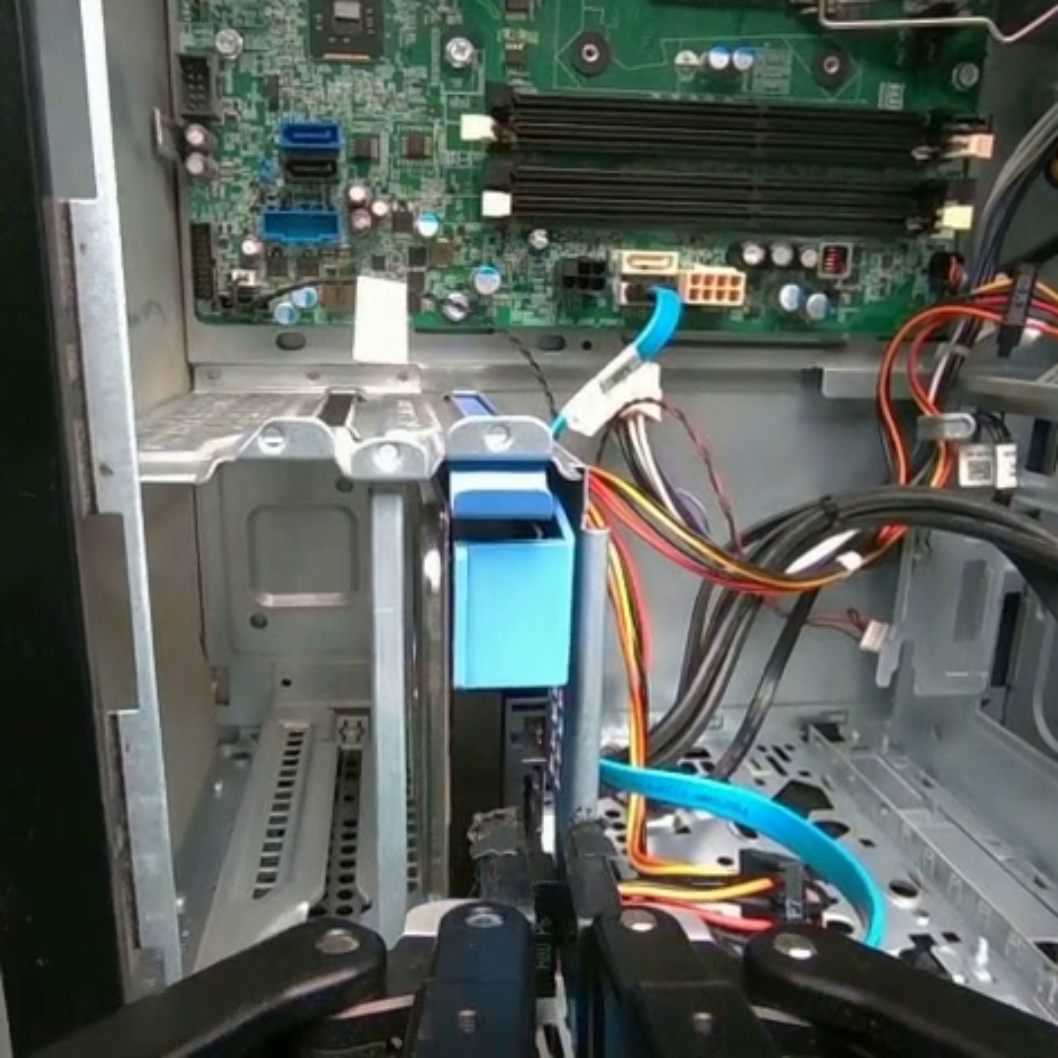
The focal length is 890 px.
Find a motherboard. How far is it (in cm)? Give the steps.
Position in the image: (529, 149)
Endpoints: (183, 159), (978, 159)
Apparent span = 978 - 183 = 795 px
Actual span ≈ 23.7 cm
Depth = focal length · actual span / apparent span = 890 · 23.7 / 795 = 26.5 cm
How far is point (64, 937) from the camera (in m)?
0.142
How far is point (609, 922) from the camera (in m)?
0.116
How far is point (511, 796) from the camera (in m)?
0.168
